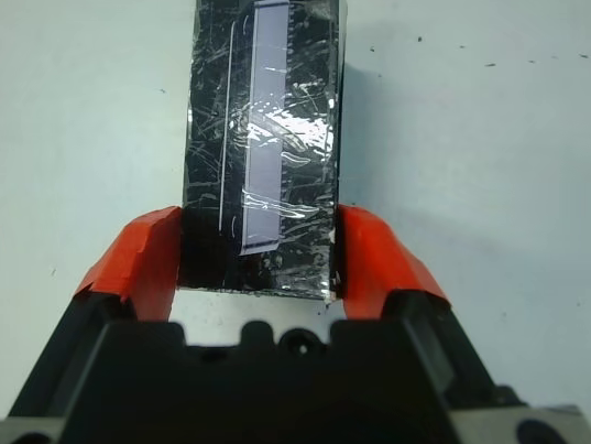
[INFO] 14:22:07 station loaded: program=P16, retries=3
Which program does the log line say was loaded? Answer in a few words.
Program P16
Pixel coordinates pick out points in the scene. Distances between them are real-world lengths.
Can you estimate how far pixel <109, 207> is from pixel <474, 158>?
14.7 centimeters
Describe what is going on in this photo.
A gripper with reddish-orange pads has its two fingers on either side of a black box with a shiny, wrinkled clear covering. The box has a pale lavender strip along its top face. Beneath it is a pale surface with a few small dark specks.
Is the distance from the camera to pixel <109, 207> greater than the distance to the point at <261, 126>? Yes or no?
yes
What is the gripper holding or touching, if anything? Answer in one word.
Box
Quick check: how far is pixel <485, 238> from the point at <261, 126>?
8.8 centimeters
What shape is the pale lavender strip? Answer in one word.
Rectangular
